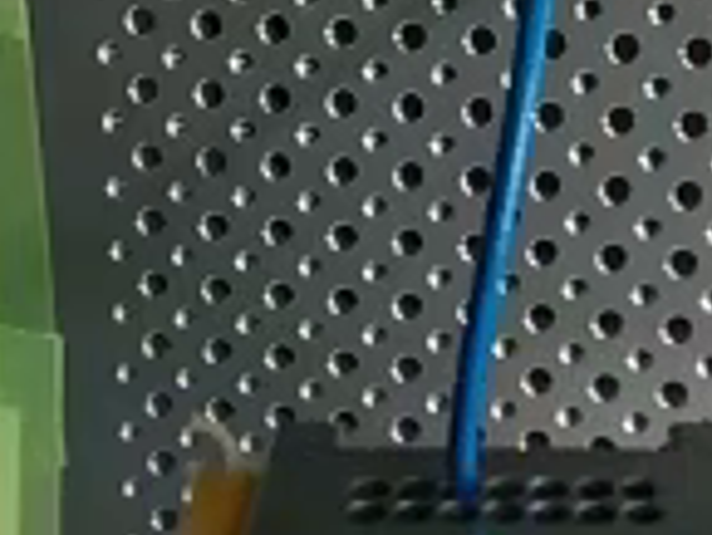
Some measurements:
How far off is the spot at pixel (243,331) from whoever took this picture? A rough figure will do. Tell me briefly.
Estimated at 0.46 metres.
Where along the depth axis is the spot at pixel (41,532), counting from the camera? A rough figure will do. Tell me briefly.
About 0.50 metres from the camera.
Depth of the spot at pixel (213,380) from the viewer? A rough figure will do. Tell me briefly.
It's about 0.46 metres away.
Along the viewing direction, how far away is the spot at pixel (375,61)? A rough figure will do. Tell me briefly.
Estimated at 0.42 metres.
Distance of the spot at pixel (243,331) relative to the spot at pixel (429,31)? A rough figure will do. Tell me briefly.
0.11 metres or so.
